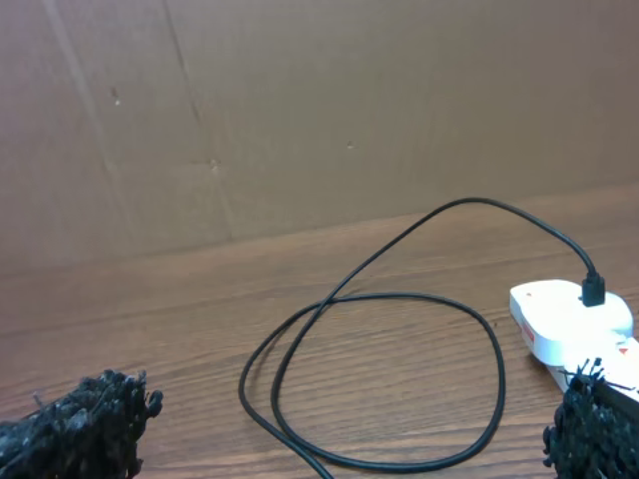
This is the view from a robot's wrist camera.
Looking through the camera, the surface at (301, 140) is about 592 millimetres away.
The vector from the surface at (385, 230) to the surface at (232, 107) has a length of 267 millimetres.
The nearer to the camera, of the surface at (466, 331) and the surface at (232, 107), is the surface at (466, 331).
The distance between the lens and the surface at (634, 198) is 528 millimetres.
